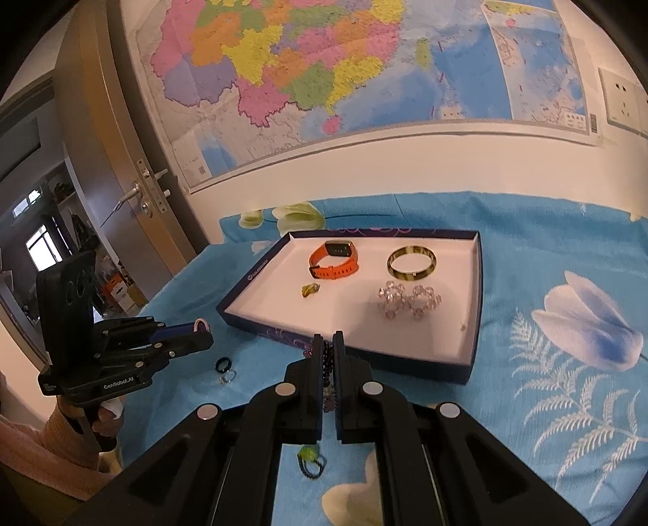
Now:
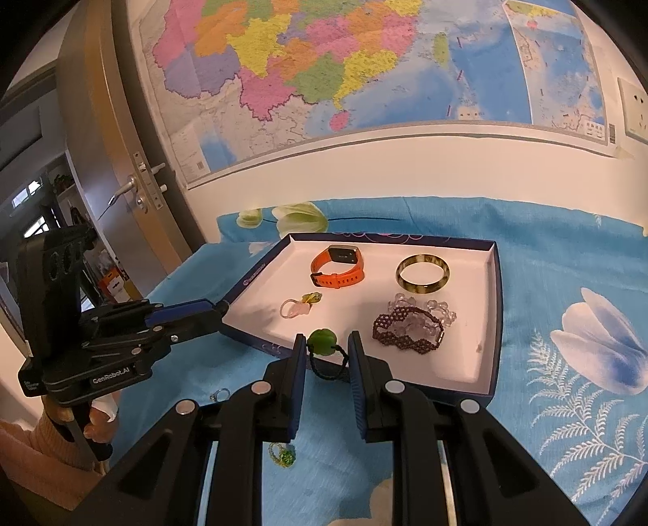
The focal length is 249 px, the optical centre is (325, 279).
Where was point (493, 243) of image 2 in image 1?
[476, 232]
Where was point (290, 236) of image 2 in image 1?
[289, 234]
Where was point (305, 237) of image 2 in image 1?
[304, 234]
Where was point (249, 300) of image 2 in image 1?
[254, 293]
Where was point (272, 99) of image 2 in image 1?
[268, 106]
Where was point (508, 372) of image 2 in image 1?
[491, 349]
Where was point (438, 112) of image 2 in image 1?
[422, 113]
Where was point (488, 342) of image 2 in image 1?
[471, 322]
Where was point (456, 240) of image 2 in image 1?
[443, 232]
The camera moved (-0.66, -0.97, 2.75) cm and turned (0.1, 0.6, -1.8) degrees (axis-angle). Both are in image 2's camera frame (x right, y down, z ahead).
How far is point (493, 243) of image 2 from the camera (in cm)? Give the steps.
In image 1: (476, 232)
Lens distortion: too large to triangulate
Depth ~ 23.2 cm
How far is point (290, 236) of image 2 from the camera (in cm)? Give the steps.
In image 1: (289, 234)
Lens distortion: small
With the camera's turn undone = (289, 234) rotated by (-0.1, -0.6, 1.8) degrees = (288, 233)
Shift in y = 233 - 236 = -3 px, too small to triangulate
Depth ~ 38.6 cm
